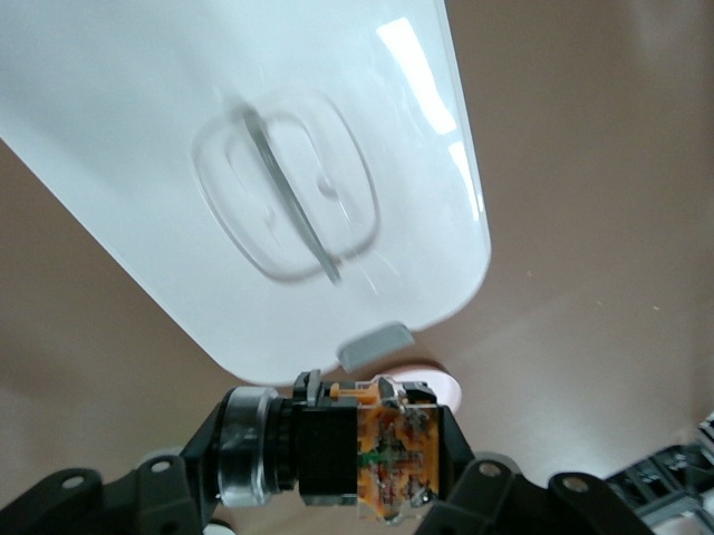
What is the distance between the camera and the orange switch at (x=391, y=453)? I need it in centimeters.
Approx. 12.2cm

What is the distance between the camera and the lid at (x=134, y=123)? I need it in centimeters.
Approx. 22.2cm

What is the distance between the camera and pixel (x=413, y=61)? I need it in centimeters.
Approx. 23.7cm

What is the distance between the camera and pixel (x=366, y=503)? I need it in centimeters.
Approx. 12.2cm

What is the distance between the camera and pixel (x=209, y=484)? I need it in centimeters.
Approx. 12.6cm

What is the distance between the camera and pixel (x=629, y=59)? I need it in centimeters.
Approx. 43.2cm

